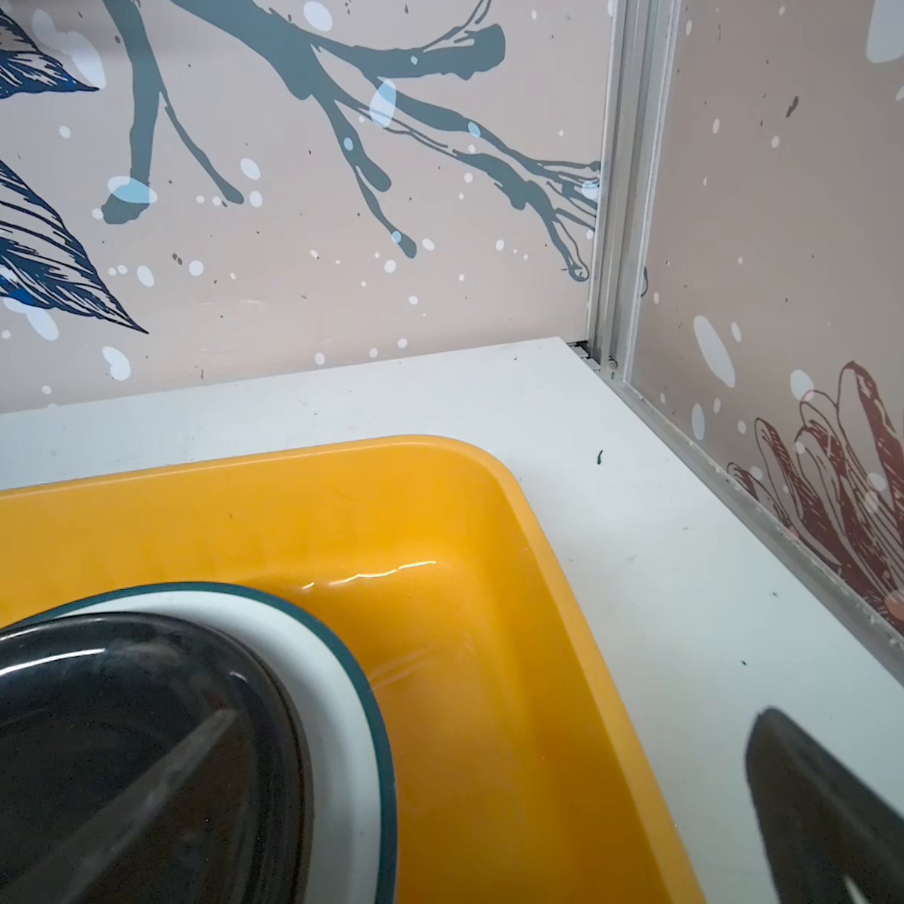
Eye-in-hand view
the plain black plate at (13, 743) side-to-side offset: left 6 inches
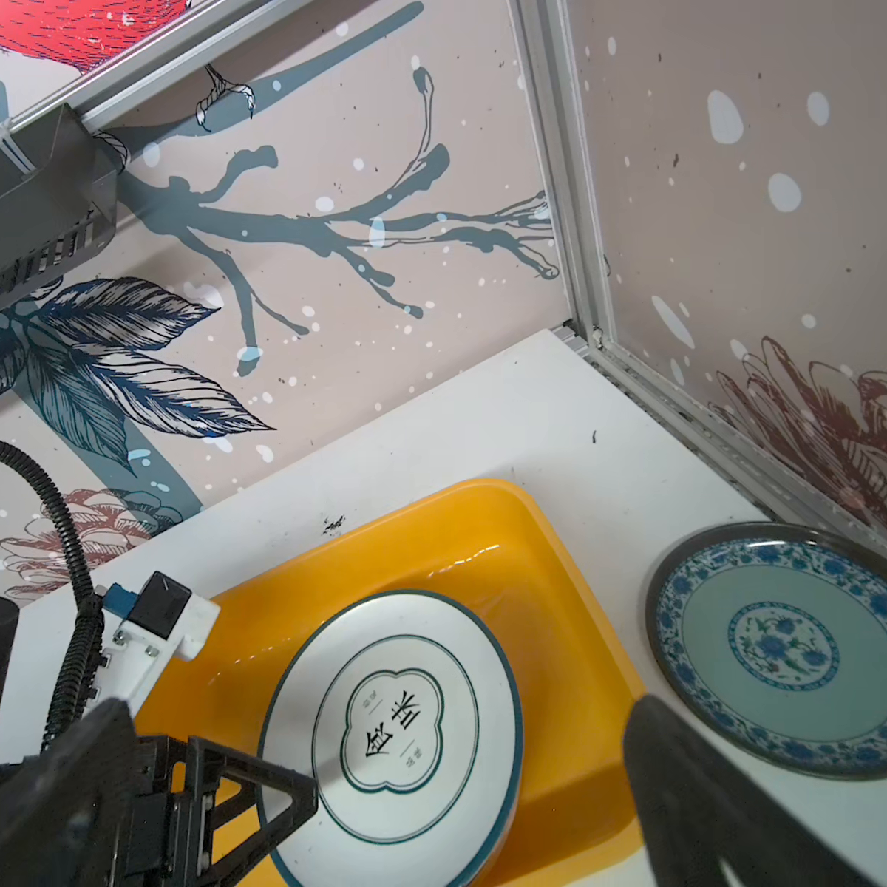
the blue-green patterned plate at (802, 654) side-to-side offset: right 10 inches
